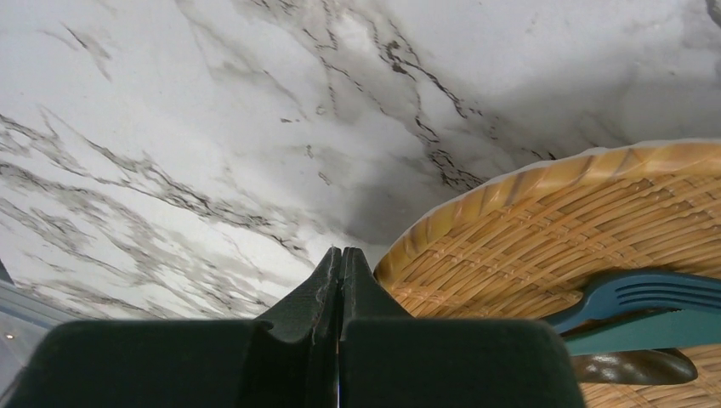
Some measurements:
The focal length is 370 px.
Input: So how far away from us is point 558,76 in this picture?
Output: Roughly 9.5 centimeters
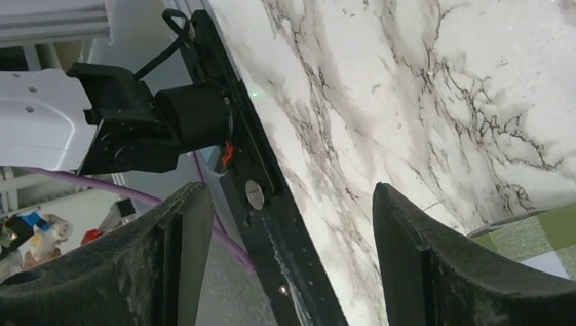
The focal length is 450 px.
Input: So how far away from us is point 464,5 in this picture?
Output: Roughly 22.1 centimeters
